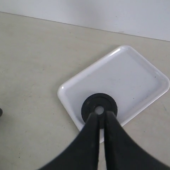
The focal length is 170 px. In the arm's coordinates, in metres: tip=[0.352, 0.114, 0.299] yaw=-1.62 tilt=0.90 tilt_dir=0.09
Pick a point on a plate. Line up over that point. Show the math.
Plate: pixel (95, 101)
Spot straight below the gripper: (120, 164)
Error right in the image ≈ -0.059 m
Error up in the image ≈ 0.149 m
Image right, in the arm's axes = (cos(yaw), sin(yaw)) = (cos(-1.62), sin(-1.62)) = (-0.049, -0.999)
Image up, in the arm's axes = (-sin(yaw), cos(yaw)) = (0.999, -0.049)
Move = error right × image right + error up × image up = -0.059 × (-0.049, -0.999) + 0.149 × (0.999, -0.049) = (0.152, 0.052) m
Target = tip + move = (0.352, 0.114) + (0.152, 0.052) = (0.504, 0.166) m
Length of the move = √(0.152² + 0.052²) = 0.161 m
Lined up before the move (within 0.02 m)? 0.161 ≥ 0.02, so no
